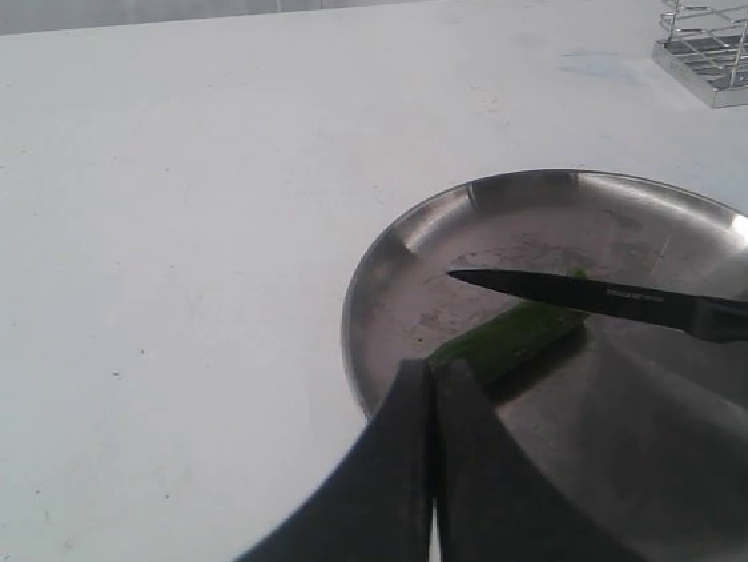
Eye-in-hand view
how far from the vegetable are the gripper tips right now
Use meters. Roughly is fine.
0.18 meters

